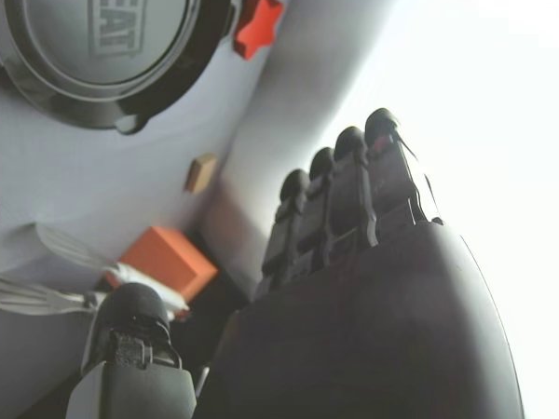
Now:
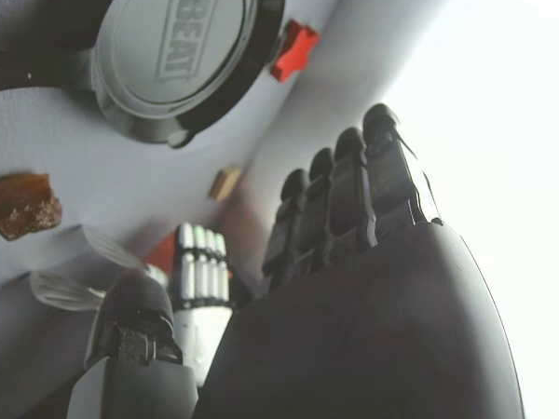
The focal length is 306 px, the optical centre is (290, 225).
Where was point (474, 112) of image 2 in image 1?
[457, 81]
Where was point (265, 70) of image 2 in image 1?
[224, 45]
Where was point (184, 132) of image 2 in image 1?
[135, 116]
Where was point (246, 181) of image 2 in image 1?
[225, 171]
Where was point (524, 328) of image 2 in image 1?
[523, 310]
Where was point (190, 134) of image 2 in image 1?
[143, 119]
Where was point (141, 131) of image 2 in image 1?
[80, 115]
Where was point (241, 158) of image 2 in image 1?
[216, 147]
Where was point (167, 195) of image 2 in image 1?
[133, 188]
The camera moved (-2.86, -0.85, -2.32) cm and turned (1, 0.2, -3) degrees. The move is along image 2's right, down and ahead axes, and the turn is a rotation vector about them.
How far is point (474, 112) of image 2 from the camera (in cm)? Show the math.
Match in image 1: (457, 81)
Lens distortion: small
Corrected for the turn = (457, 81) rotated by (-1, -0.2, 3) degrees = (461, 97)
Shift in y = 97 - 112 = -15 px
Pixels from centre = 97 - 225 = -128 px
Depth = (focal length · move down - pixels from centre · move ahead) / shift = (306 · (-0.85) - (-128) · (-2.32)) / (-15) = (-260.1 - 296.96) / (-15) = -557.06 / (-15) = 37.1 cm
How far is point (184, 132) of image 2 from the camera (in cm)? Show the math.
Match in image 1: (135, 116)
Lens distortion: small
Corrected for the turn = (135, 116) rotated by (-1, -0.2, 3) degrees = (140, 114)
Shift in x = 140 - 184 = -44 px
Pixels from centre = 140 - 290 = -150 px
Depth = (focal length · move right - pixels from centre · move ahead) / shift = (306 · (-2.86) - (-150) · (-2.32)) / (-44) = (-875.16 - 348) / (-44) = -1223.16 / (-44) = 27.8 cm
